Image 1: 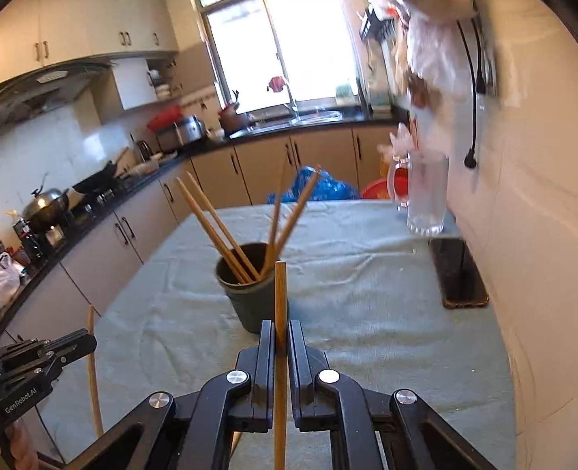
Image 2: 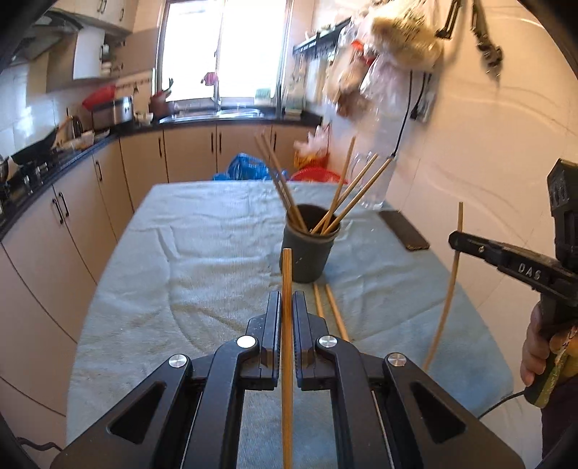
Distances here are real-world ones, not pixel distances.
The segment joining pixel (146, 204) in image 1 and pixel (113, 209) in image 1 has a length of 24.1 cm.
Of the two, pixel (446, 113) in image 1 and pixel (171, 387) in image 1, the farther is pixel (446, 113) in image 1.
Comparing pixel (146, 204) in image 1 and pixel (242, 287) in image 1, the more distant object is pixel (146, 204) in image 1.
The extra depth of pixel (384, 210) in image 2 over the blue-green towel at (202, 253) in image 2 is 20.4 cm.
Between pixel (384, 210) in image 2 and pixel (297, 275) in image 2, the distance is 37.5 cm.
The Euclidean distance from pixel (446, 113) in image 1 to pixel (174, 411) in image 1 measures 94.7 cm.
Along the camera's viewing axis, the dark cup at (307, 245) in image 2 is 30.1 cm out.
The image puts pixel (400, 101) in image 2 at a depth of 60.1 cm.
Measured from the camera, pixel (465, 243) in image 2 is 15.2 cm away.
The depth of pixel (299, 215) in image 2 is 32.0 cm.
